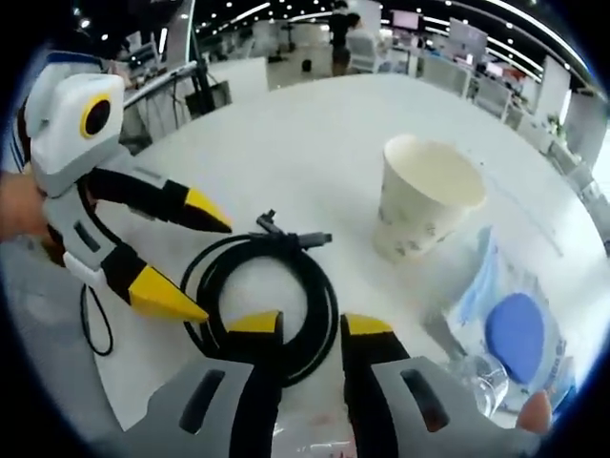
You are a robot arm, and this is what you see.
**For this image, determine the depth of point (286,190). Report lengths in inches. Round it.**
8

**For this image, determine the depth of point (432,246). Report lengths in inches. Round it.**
5

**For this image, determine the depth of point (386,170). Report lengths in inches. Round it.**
4

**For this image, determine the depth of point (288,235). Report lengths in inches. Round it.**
6

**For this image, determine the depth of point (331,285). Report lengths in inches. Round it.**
5

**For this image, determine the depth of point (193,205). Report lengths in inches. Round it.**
5

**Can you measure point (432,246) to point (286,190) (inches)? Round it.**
6

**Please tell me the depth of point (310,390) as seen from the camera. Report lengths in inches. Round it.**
4

